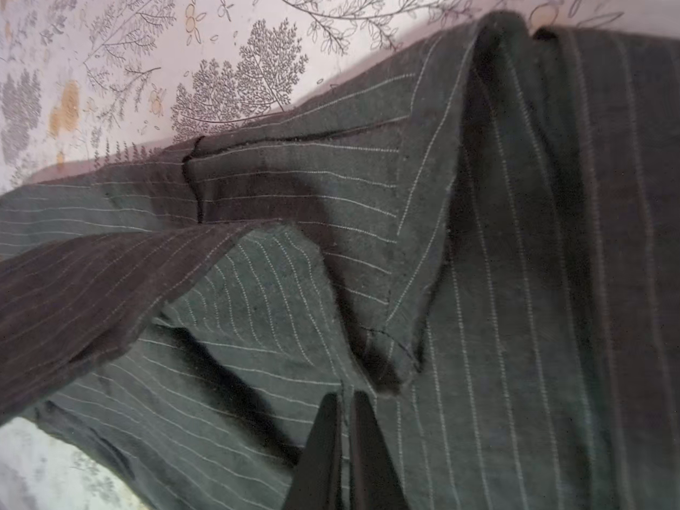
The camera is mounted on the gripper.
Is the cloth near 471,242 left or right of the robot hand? Right.
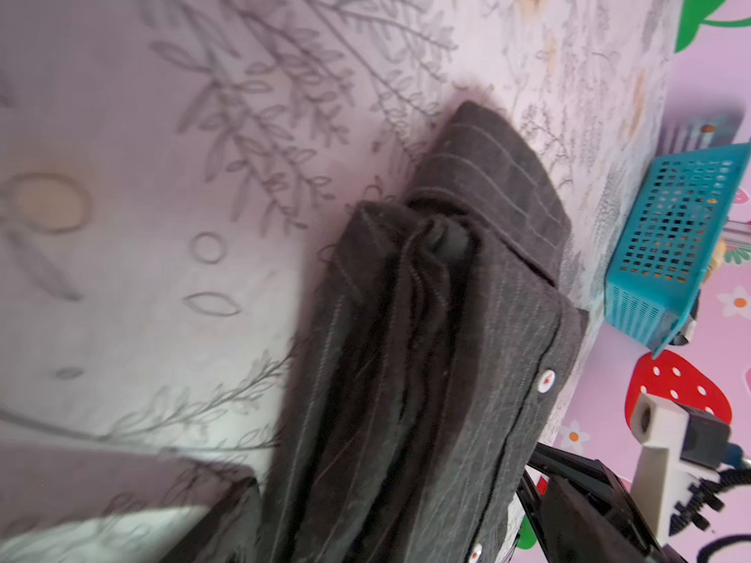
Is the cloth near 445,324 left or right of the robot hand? Right.
